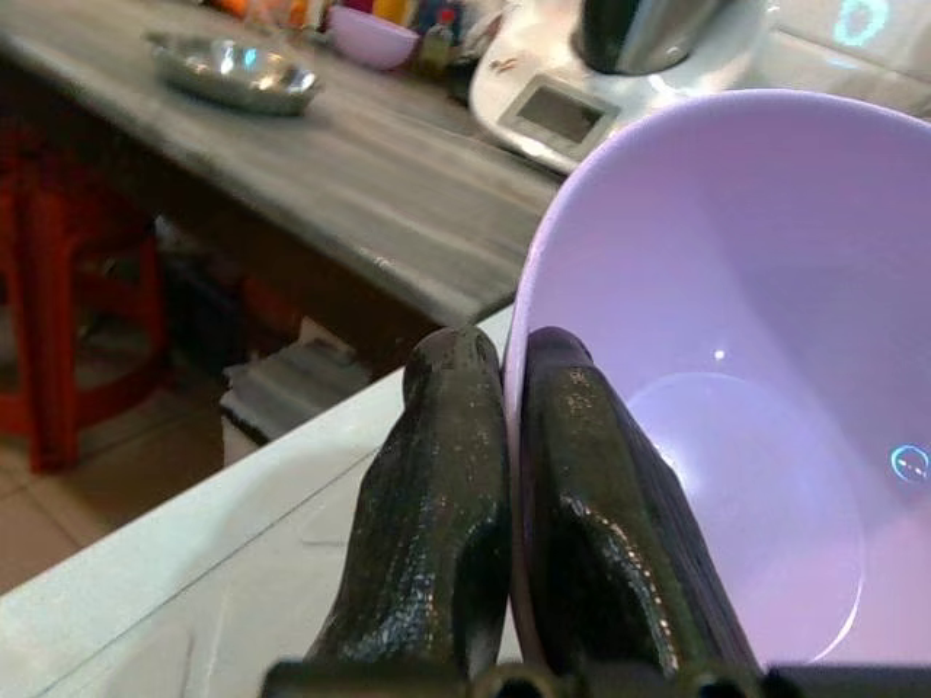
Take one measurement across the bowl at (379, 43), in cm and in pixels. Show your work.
Real size ≈ 13.8 cm
Edge pixels: (330, 25), (409, 55)
Apparent size = √((409 − 330)² + (55 − 25)²) = 85 px
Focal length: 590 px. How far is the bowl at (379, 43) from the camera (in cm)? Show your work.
Depth = focal length × real size ÷ apparent size = 590 × 13.8 ÷ 85 = 95.8 cm
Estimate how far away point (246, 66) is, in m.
0.584
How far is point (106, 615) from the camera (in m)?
0.136
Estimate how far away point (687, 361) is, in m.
0.141
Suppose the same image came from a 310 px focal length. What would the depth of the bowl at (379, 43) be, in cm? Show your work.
Depth = focal length × real size ÷ apparent size = 310 × 13.8 ÷ 85 = 50.3 cm
